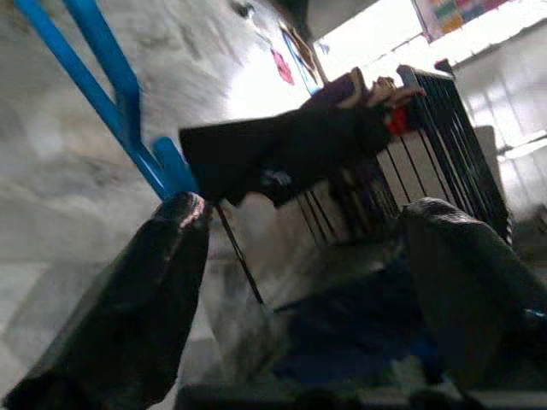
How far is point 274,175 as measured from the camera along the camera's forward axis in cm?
72.6

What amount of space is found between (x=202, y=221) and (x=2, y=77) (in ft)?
3.382

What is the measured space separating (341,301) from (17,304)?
710 mm

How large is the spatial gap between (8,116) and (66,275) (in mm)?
403

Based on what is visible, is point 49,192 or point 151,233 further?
point 49,192

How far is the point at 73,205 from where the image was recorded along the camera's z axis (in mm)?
870

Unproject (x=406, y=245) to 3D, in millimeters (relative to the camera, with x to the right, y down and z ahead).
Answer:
(38, 13, 99)

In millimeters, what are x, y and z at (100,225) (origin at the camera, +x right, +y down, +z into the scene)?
(-460, 66, 909)

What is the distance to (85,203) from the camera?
897mm

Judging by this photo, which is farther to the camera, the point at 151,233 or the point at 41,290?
the point at 41,290

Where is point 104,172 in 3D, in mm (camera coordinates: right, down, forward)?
(-481, -79, 974)

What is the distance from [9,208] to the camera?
2.516 ft

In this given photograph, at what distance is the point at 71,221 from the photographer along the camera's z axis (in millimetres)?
853

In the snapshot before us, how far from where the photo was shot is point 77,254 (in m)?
0.842

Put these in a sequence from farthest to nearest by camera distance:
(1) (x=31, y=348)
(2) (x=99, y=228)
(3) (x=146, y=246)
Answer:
(2) (x=99, y=228) > (1) (x=31, y=348) > (3) (x=146, y=246)

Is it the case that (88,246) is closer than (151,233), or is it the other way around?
(151,233)

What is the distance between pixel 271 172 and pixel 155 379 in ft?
2.117

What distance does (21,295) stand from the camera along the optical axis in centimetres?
73.3

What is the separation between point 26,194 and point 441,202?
94.1 centimetres

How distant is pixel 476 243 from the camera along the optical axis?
7.0 centimetres

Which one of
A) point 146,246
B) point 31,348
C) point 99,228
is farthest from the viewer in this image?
point 99,228

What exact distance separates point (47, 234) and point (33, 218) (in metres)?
0.047

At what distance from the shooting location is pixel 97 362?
0.198ft
